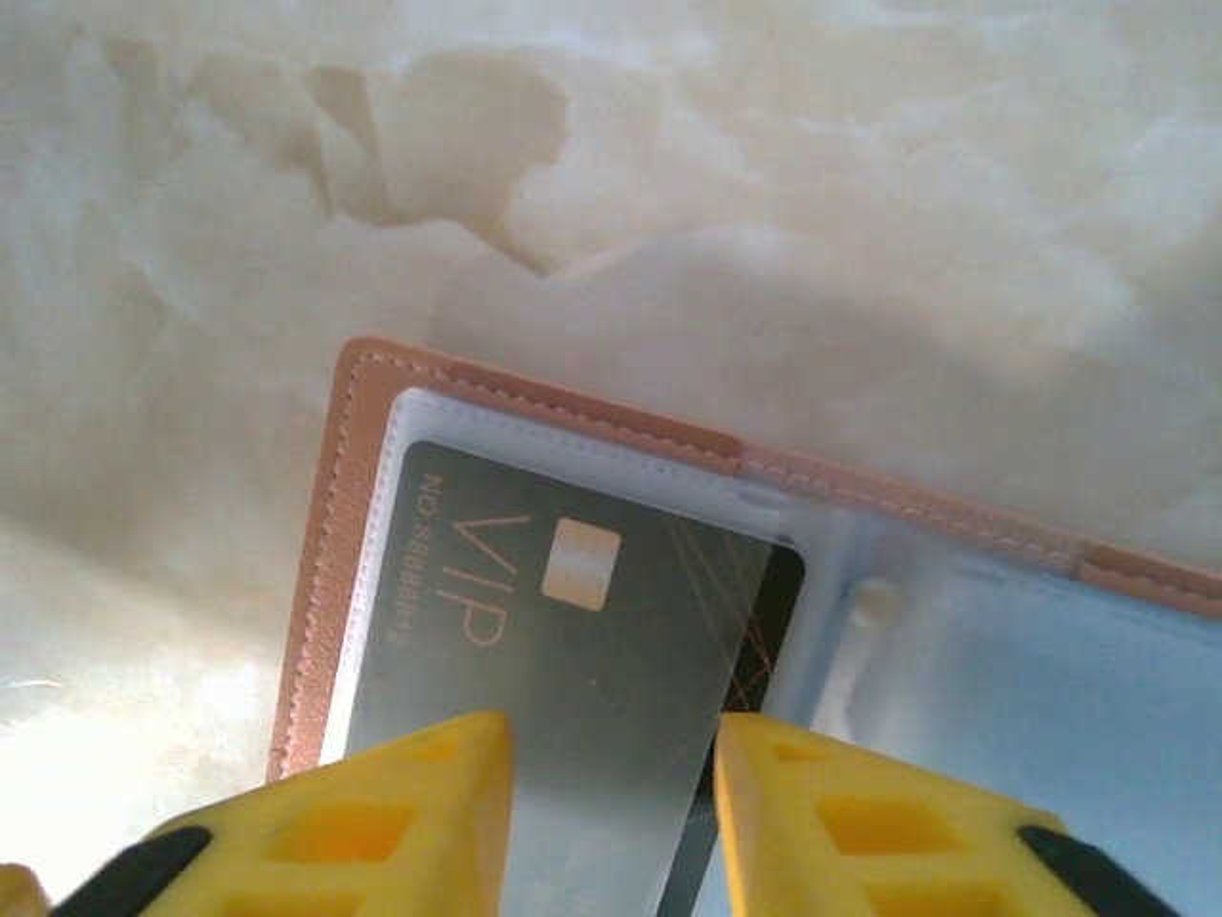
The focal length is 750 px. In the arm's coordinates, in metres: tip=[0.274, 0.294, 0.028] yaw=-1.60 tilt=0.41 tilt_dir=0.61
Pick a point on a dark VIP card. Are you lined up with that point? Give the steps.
Dark VIP card: at (596, 616)
Spot straight below the gripper: (629, 723)
Offset right in the image: about -0.004 m
Offset up in the image: about 0.015 m
Image right, in the arm's axes = (cos(yaw), sin(yaw)) = (cos(-1.60), sin(-1.60)) = (-0.029, -1.000)
Image up, in the arm's axes = (-sin(yaw), cos(yaw)) = (1.000, -0.029)
Move = offset right * image right + offset up * image up = -0.004 * (-0.029, -1.000) + 0.015 * (1.000, -0.029) = (0.015, 0.004) m
Goal = tip + move = (0.274, 0.294) + (0.015, 0.004) = (0.289, 0.298) m
Length of the move = sqrt(0.015^2 + 0.004^2) = 0.016 m
Lined up (within 0.02 m)? 0.016 < 0.02, so yes
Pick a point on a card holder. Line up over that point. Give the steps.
Card holder: at (927, 602)
Spot straight below the gripper: (629, 723)
Offset right in the image: about 0.039 m
Offset up in the image: about 0.015 m
Image right, in the arm's axes = (cos(yaw), sin(yaw)) = (cos(-1.60), sin(-1.60)) = (-0.029, -1.000)
Image up, in the arm's axes = (-sin(yaw), cos(yaw)) = (1.000, -0.029)
Move = offset right * image right + offset up * image up = 0.039 * (-0.029, -1.000) + 0.015 * (1.000, -0.029) = (0.014, -0.039) m
Goal = tip + move = (0.274, 0.294) + (0.014, -0.039) = (0.288, 0.255) m
Length of the move = sqrt(0.014^2 + (-0.039)^2) = 0.041 m
Lined up before moving (within 0.02 m)? 0.041 >= 0.02, so no
